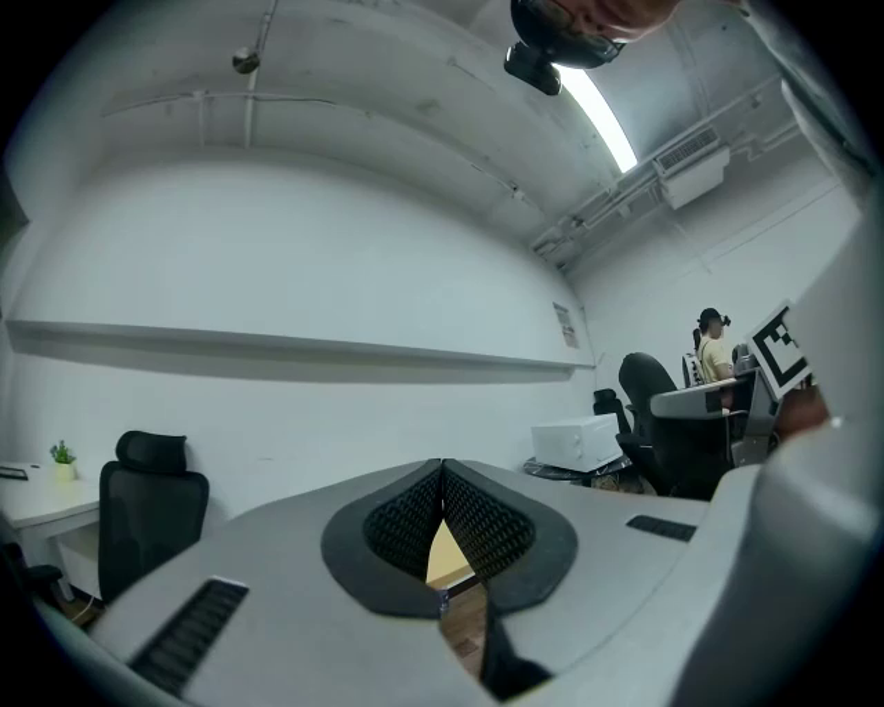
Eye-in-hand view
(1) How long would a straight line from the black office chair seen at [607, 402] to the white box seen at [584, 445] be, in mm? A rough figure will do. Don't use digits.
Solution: One thousand eight hundred thirty millimetres
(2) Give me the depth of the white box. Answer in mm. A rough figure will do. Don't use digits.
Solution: Eight hundred sixty-seven millimetres
